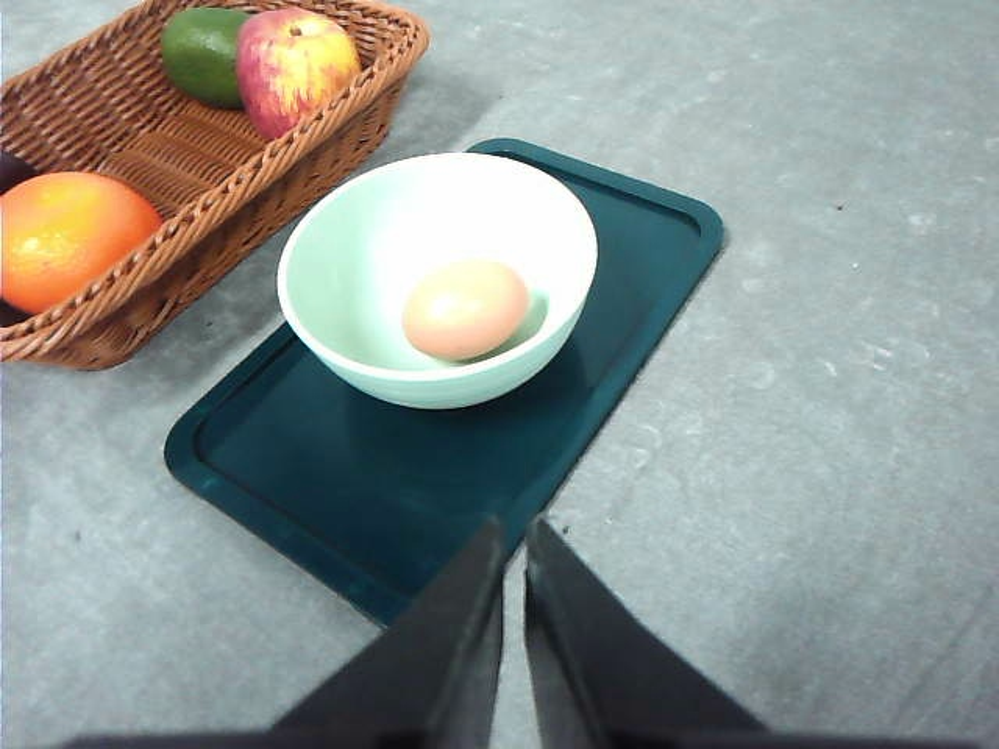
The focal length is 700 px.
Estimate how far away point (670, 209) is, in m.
0.385
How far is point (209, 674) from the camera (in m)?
0.262
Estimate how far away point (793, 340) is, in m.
0.336
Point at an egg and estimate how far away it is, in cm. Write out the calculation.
Position in the image: (465, 308)
Endpoints: (407, 338), (522, 280)
Span in pixels = sqrt((522 - 407)^2 + (338 - 280)^2) = 129 px
True span: about 5.6 cm
Depth = focal length * true span / span in pixels = 700 * 5.6 / 129 = 30.4 cm
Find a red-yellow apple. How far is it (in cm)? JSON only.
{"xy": [297, 58], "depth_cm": 37.1}
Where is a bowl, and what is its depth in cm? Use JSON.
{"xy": [417, 214], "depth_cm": 33.8}
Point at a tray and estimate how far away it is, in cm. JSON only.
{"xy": [362, 487], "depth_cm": 30.0}
